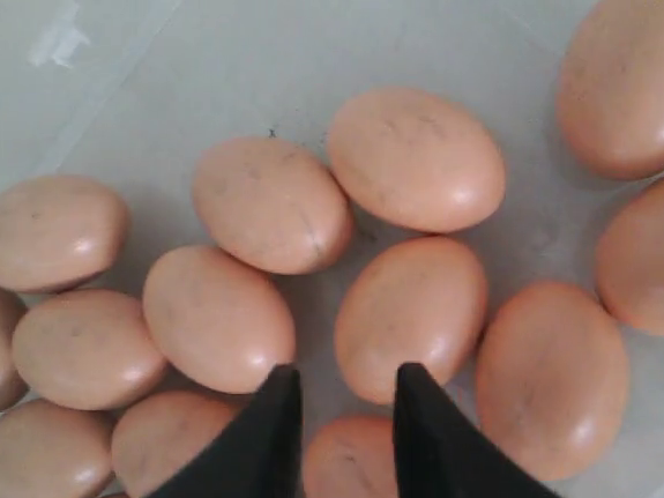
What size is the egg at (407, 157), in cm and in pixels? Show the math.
Real size ≈ 5.8 cm
Edges: (330, 128), (504, 194)
Size in the image = √((504 − 330)² + (194 − 128)²) = 186 px
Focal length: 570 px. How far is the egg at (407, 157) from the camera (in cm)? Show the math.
Depth = focal length × real size ÷ size in the image = 570 × 5.8 ÷ 186 = 17.8 cm
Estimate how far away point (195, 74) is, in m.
0.227
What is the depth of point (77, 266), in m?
0.194
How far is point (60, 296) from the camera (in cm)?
19.5
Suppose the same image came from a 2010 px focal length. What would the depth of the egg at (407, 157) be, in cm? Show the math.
Depth = focal length × real size ÷ size in the image = 2010 × 5.8 ÷ 186 = 62.7 cm
